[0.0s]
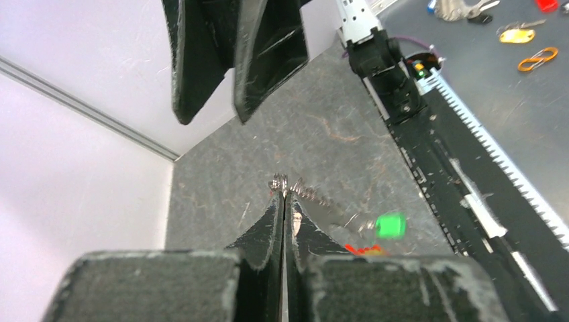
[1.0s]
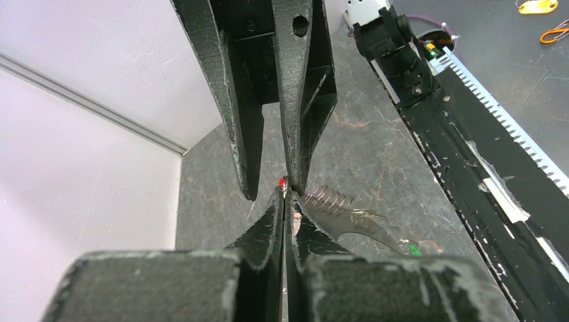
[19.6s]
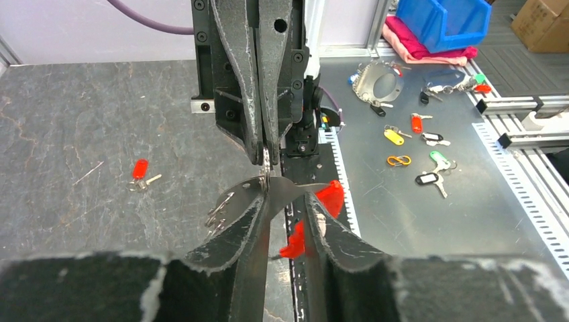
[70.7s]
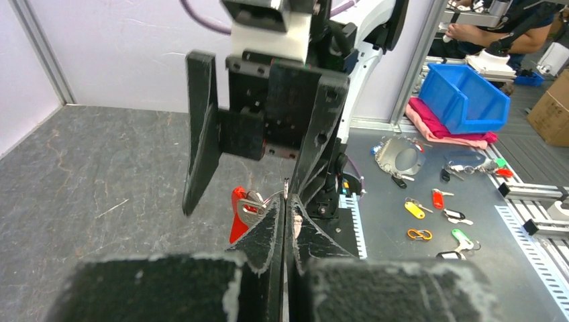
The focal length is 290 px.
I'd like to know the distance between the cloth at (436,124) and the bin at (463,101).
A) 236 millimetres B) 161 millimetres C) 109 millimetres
C
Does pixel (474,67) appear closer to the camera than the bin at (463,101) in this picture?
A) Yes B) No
B
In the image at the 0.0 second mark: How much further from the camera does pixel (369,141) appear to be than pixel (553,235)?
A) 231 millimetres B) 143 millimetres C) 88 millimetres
A
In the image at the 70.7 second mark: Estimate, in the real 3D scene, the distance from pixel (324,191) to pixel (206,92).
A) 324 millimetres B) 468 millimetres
B
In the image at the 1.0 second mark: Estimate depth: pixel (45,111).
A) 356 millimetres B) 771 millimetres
B
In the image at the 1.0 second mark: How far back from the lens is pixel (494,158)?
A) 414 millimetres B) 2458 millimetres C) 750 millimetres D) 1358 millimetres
A
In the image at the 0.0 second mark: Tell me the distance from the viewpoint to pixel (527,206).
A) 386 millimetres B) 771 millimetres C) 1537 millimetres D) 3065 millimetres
A
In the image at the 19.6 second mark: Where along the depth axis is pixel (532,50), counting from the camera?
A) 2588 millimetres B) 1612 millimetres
A
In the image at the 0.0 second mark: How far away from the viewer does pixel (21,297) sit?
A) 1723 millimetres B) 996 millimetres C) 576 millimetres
C
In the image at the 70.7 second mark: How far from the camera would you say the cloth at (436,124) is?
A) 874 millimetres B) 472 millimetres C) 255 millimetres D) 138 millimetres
A
